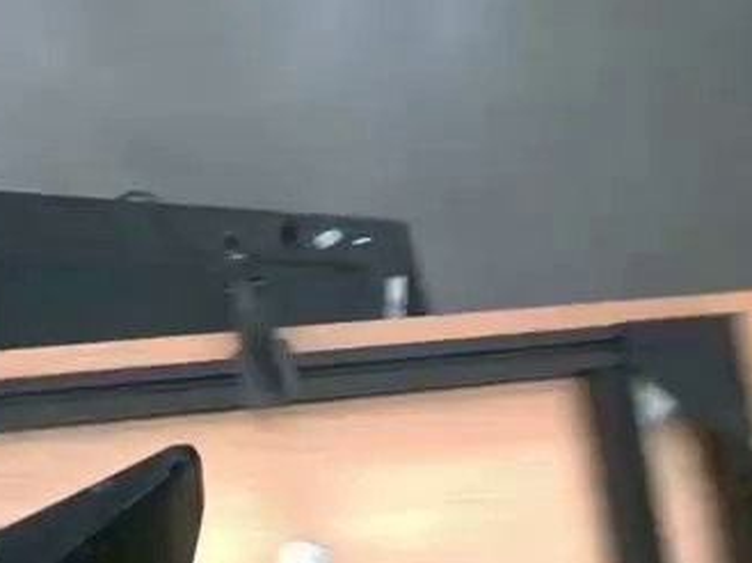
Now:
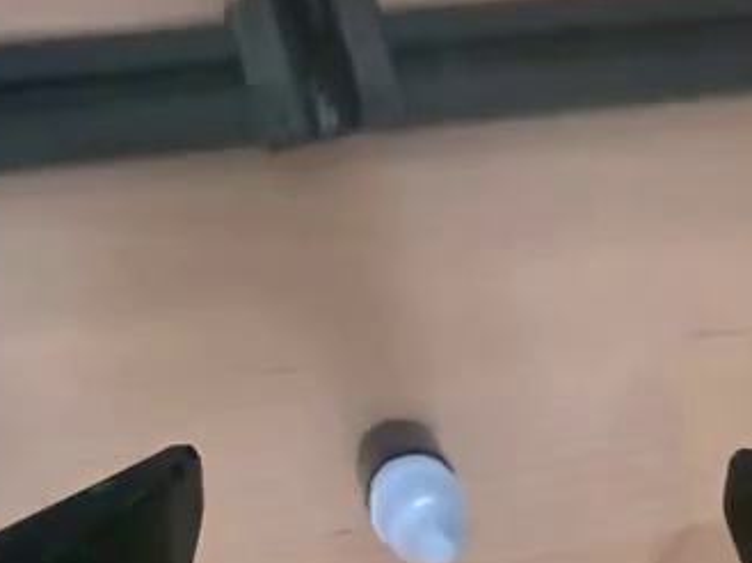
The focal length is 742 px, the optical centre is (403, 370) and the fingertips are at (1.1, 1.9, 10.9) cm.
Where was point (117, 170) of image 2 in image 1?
[181, 420]
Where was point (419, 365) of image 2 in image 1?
[317, 513]
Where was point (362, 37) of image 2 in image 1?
[284, 363]
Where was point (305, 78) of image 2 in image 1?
[261, 379]
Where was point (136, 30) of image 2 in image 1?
[195, 363]
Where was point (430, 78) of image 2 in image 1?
[315, 379]
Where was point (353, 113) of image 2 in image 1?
[280, 391]
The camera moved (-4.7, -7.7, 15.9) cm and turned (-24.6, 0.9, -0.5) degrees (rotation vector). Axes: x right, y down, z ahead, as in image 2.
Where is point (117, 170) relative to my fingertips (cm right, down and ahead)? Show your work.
Same point in image 1: (181, 420)
Lens distortion: small
Corrected for the turn = (181, 420) rotated by (24.6, -0.9, 0.5) degrees = (154, 86)
Shift in y = 86 - 170 = -84 px
Pixels from centre = 86 - 370 = -284 px
Depth = (focal length * move down - pixels from centre * move ahead) / shift = (742 * (-7.7) - (-284) * 15.9) / (-84) = (-5713.4 - (-4515.6)) / (-84) = -1197.8 / (-84) = 14.3 cm
Right of the camera = (x - centre x) * depth / focal length = (117 - 403) * 14.3 / 742 = -5.5 cm
Down from the camera = (y - centre y) * depth / focal length = (170 - 370) * 14.3 / 742 = -3.9 cm
Offset = (right, down, depth) - fingertips = (-5.5, -3.9, 14.3) - (1.1, 1.9, 10.9) = (-6.6, -5.8, 3.4) cm
Between the fingers? no
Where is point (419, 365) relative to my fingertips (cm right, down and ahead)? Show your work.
Same point in image 1: (317, 513)
Lens distortion: small
Corrected for the turn = (317, 513) rotated by (24.6, -0.9, 0.5) degrees = (304, 188)
Shift in y = 188 - 365 = -177 px
Pixels from centre = 188 - 370 = -182 px
Depth = (focal length * move down - pixels from centre * move ahead) / shift = (742 * (-7.7) - (-182) * 15.9) / (-177) = (-5713.4 - (-2893.8)) / (-177) = -2819.6 / (-177) = 15.9 cm
Right of the camera = (x - centre x) * depth / focal length = (419 - 403) * 15.9 / 742 = 0.3 cm
Down from the camera = (y - centre y) * depth / focal length = (365 - 370) * 15.9 / 742 = -0.1 cm
Offset = (right, down, depth) - fingertips = (0.3, -0.1, 15.9) - (1.1, 1.9, 10.9) = (-0.8, -2.0, 5.0) cm
Between the fingers? no
